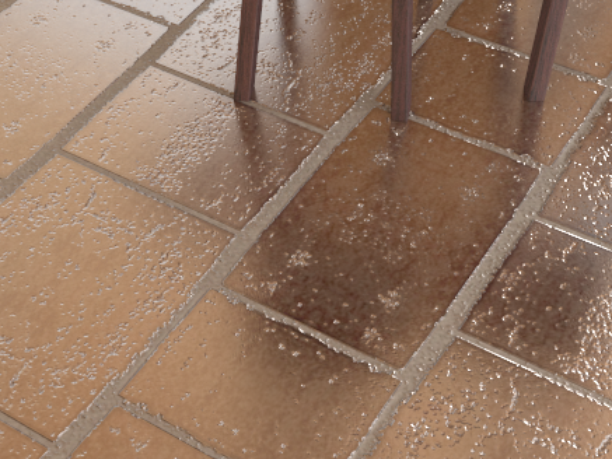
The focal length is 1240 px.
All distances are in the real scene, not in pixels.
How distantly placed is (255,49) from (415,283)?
570 mm

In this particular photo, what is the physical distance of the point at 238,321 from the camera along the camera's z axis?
2029 mm

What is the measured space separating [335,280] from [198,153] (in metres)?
0.40

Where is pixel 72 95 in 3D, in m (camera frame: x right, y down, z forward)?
(-0.46, -0.26, 2.41)

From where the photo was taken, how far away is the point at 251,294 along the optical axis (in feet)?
6.78

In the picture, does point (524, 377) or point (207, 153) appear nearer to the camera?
point (524, 377)

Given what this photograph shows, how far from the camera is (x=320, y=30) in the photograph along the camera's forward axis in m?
2.56

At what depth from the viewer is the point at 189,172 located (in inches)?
89.2

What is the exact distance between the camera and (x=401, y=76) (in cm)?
230

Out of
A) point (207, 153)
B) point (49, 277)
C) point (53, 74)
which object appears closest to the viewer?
point (49, 277)

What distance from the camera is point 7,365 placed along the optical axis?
1.96 m

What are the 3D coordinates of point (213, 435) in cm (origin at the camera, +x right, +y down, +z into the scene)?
(-14, 31, 187)

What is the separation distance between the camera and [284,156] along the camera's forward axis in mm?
2299

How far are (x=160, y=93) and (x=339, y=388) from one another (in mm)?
778

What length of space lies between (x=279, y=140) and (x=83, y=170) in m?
0.37

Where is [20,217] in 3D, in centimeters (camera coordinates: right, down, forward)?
(-51, -2, 218)

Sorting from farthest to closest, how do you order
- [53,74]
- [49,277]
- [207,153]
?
[53,74] > [207,153] > [49,277]

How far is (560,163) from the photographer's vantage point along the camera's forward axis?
7.51 ft

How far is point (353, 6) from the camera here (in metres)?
2.61

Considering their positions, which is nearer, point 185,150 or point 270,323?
point 270,323

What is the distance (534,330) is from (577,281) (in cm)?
13

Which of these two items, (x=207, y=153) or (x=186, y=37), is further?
(x=186, y=37)

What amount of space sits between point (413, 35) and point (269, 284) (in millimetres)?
724
